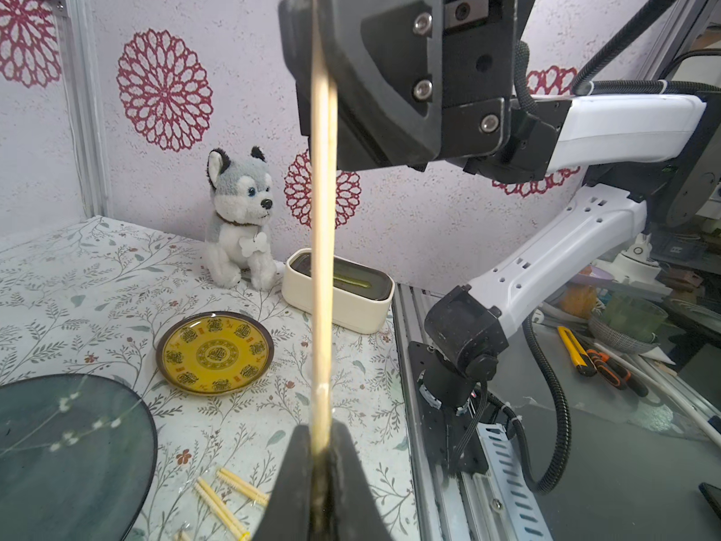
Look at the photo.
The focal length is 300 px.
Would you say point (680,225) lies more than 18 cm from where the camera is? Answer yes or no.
yes
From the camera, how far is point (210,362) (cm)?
Roughly 39.1 cm from the viewpoint.
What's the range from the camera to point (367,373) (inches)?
Depth: 18.1 in.
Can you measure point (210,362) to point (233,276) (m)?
Straight line: 0.196 m.
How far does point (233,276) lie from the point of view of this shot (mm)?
The depth is 551 mm.
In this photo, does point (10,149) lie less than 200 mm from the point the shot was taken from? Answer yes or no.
no
